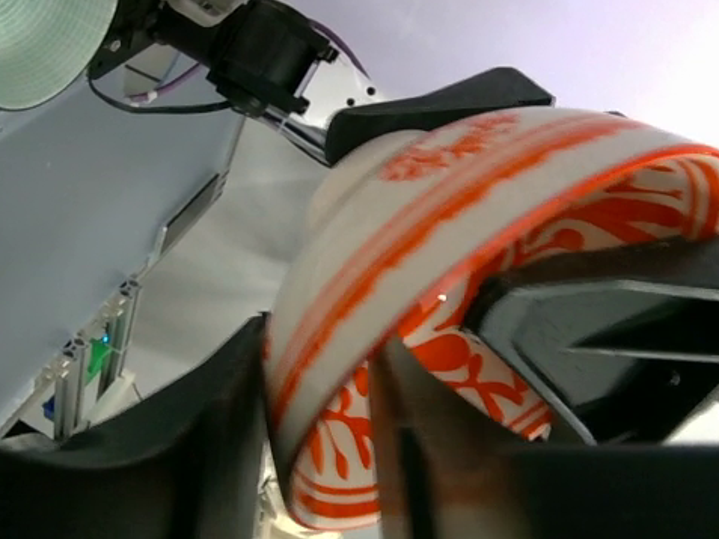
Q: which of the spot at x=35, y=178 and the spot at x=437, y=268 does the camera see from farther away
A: The spot at x=35, y=178.
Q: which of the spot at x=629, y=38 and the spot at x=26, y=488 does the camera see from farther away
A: The spot at x=629, y=38.
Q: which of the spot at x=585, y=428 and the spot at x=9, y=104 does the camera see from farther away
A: The spot at x=9, y=104.
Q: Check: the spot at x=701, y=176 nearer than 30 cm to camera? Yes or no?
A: Yes.
